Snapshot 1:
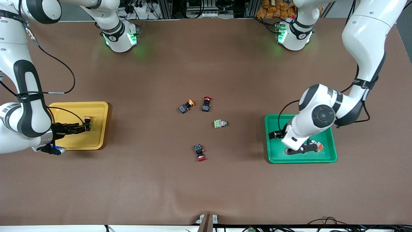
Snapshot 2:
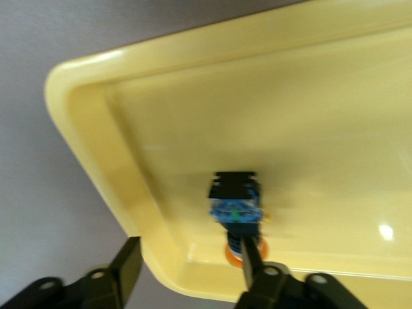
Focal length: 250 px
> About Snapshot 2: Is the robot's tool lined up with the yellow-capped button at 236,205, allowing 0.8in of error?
No.
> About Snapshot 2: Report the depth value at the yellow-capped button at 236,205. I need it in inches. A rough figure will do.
7in.
